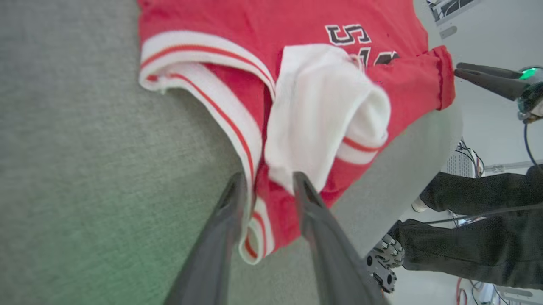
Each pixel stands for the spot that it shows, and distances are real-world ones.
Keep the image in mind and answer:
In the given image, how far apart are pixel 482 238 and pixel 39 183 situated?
0.947 meters

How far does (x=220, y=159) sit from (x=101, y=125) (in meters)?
0.062

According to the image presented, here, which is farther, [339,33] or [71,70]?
[339,33]

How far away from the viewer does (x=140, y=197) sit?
10.6 cm

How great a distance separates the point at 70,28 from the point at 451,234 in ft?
3.253

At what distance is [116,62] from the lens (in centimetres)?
10.8

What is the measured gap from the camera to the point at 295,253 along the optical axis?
15.7cm

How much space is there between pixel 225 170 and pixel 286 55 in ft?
0.299

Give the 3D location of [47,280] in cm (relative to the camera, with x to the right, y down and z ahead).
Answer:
(-9.9, 6.0, 8.6)

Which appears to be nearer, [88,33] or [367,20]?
[88,33]

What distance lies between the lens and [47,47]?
96 millimetres

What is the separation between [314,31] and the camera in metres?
0.180

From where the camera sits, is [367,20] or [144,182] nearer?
[144,182]

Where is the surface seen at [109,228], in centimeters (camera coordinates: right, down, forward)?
(-7.8, 4.1, 9.9)

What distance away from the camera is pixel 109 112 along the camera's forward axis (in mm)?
104

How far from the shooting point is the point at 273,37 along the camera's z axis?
0.508ft

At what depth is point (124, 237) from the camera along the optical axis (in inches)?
4.00

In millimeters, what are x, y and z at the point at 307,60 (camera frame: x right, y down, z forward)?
(27, -62, 156)

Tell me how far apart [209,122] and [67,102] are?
67mm

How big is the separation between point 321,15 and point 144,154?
18.6 centimetres

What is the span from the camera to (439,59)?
29.6 cm
